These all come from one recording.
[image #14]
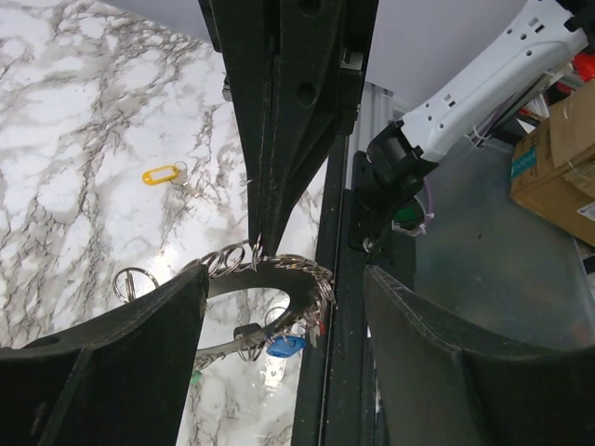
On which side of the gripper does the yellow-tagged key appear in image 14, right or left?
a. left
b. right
a
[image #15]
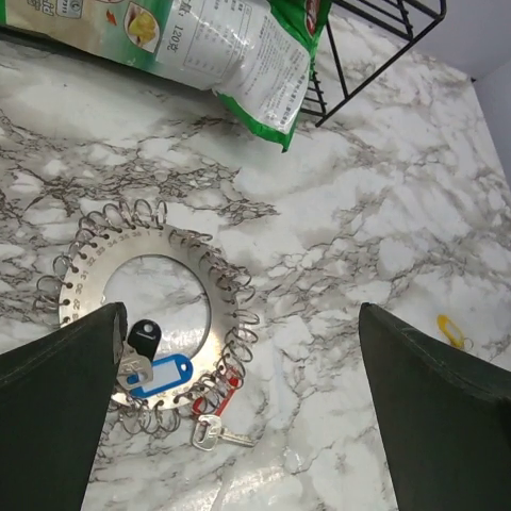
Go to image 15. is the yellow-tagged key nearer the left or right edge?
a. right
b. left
a
